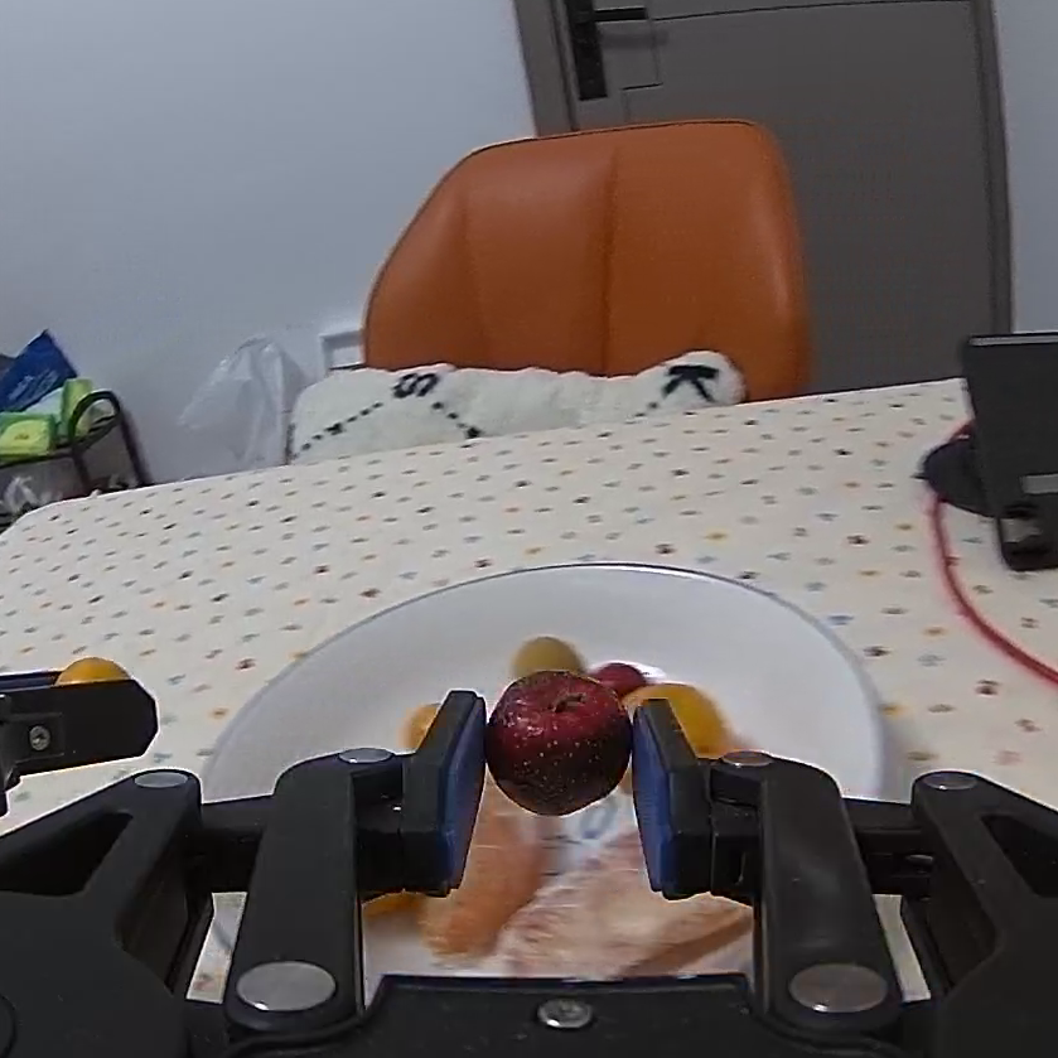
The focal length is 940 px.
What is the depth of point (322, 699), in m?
0.321
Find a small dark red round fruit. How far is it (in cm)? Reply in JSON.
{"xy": [561, 742], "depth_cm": 12.9}
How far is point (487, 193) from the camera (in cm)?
93.0
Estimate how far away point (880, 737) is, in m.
0.243
